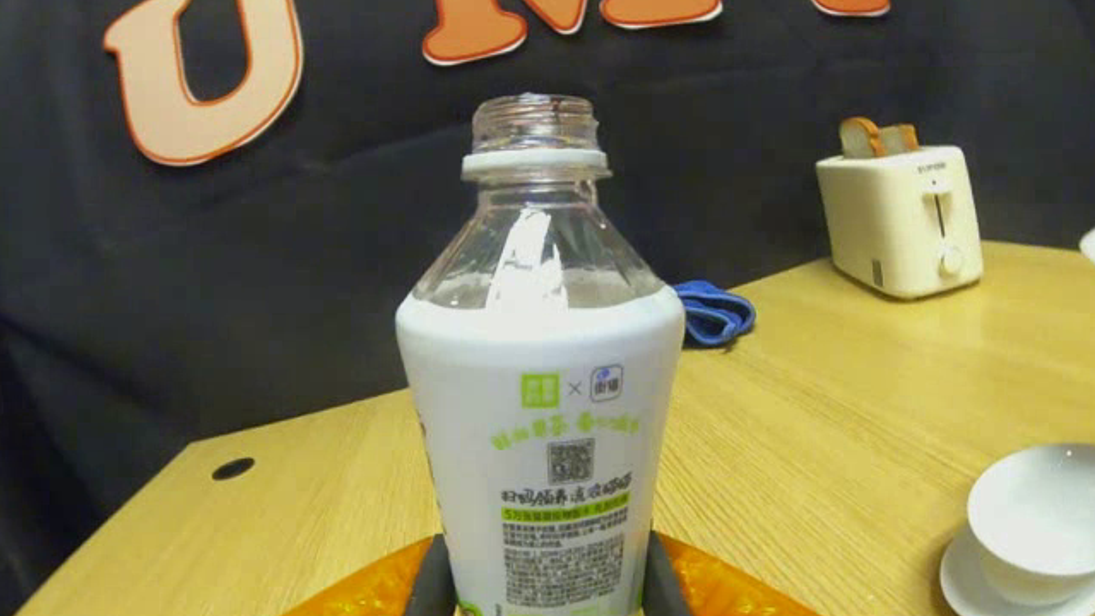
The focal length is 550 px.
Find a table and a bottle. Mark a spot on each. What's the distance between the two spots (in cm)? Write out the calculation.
Table: at (868, 420), depth ≈ 28.4 cm
Bottle: at (543, 437), depth ≈ 9.0 cm
Offset across the image ≈ 20.6 cm
Depth offset = 28.4 − 9.0 = 19.4 cm
Straight-line distance = √(offset across the image² + depth offset²) = √(20.6² + 19.4²) = 28.3 cm
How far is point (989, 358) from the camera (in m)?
0.296
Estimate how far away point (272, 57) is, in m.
0.492
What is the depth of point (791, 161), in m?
0.592
